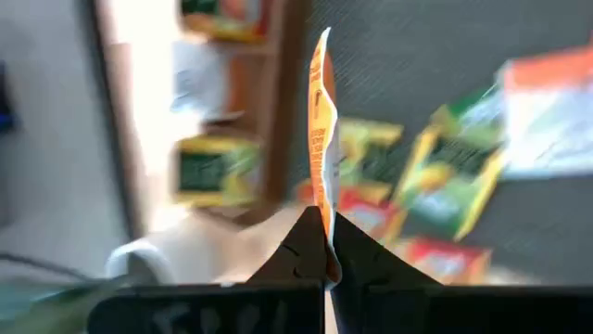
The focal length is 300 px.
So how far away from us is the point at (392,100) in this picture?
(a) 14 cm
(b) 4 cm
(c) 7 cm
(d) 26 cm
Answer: (d) 26 cm
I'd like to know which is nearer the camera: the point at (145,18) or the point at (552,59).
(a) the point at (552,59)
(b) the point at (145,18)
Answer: (a) the point at (552,59)
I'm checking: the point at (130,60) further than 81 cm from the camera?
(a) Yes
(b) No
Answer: (b) No
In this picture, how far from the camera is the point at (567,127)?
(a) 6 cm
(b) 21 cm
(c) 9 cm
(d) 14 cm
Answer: (b) 21 cm
